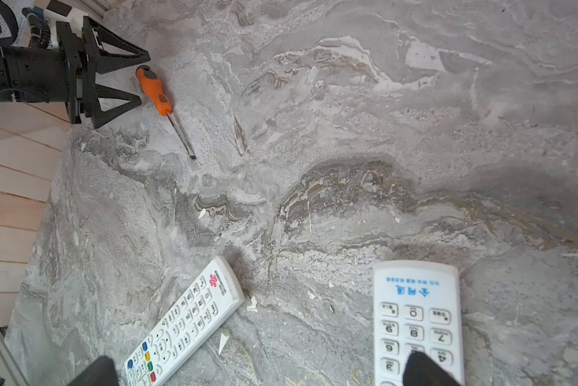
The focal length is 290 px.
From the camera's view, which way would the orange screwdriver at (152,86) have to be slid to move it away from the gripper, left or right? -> Left
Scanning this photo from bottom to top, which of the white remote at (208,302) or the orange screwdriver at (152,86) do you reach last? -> The orange screwdriver
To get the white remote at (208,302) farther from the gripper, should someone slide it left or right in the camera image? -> Left
